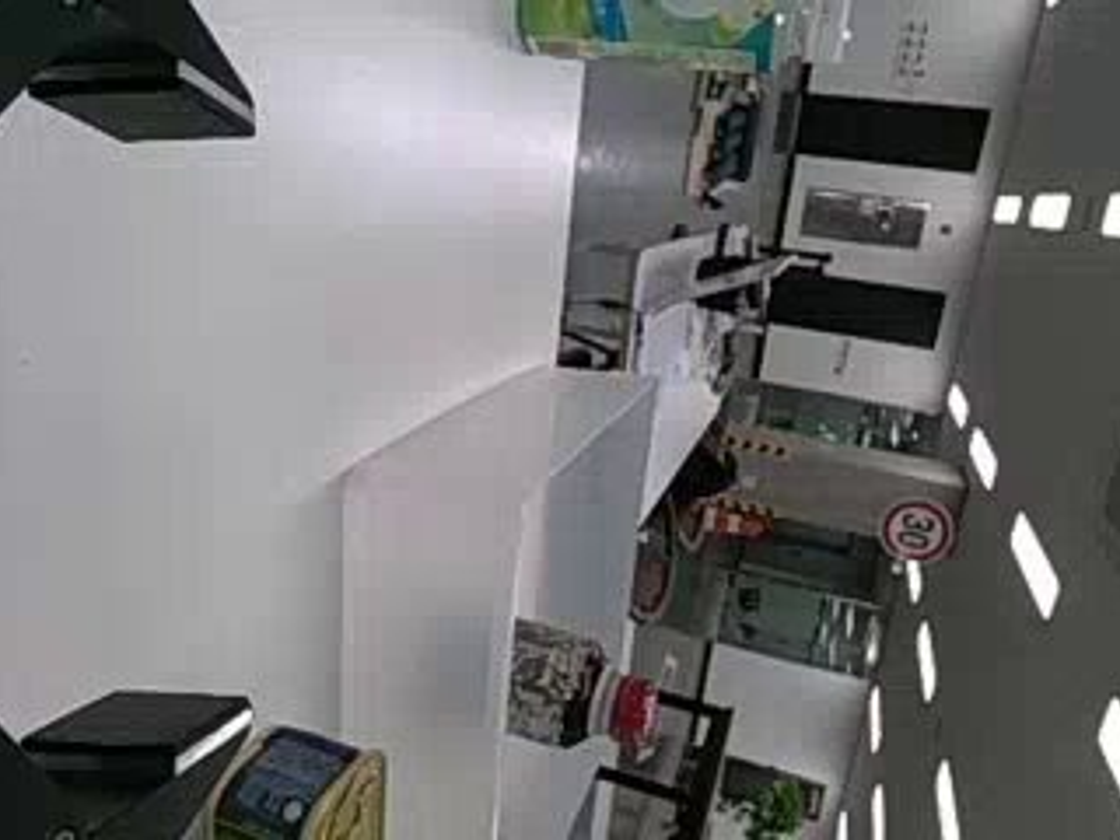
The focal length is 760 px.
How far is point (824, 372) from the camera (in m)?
11.393
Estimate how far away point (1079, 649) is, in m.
4.372
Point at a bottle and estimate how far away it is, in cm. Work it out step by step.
Position in the image: (579, 701)
Edge pixels: (580, 742), (588, 641)
Apparent span = sqrt((588 - 580)^2 + (742 - 641)^2) = 101 px
True span ≈ 5.5 cm
Distance = focal length * true span / apparent span = 760 * 5.5 / 101 = 41.4 cm
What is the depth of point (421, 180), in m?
0.368
